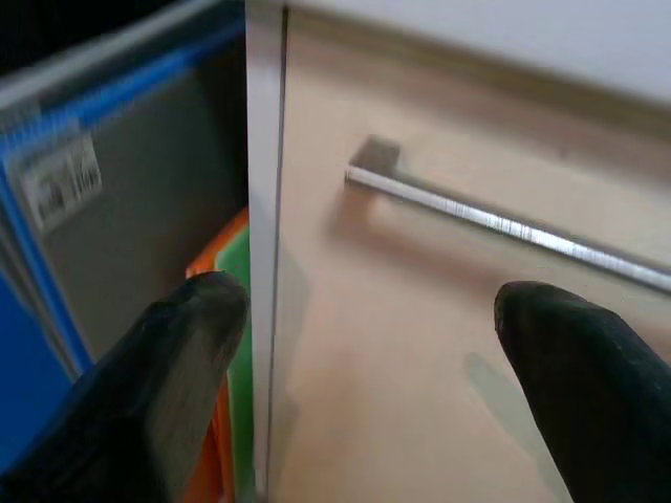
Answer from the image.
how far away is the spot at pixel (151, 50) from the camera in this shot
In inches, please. Somewhere near 8.9 in.
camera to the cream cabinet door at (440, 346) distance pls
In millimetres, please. The camera is 257 mm from the cream cabinet door at (440, 346).
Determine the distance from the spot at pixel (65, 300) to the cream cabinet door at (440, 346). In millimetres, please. It's about 211 mm.
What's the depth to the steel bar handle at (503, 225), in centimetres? Its depth is about 17.6 cm.
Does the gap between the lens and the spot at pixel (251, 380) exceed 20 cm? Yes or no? yes
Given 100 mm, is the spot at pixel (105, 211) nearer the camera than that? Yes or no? no
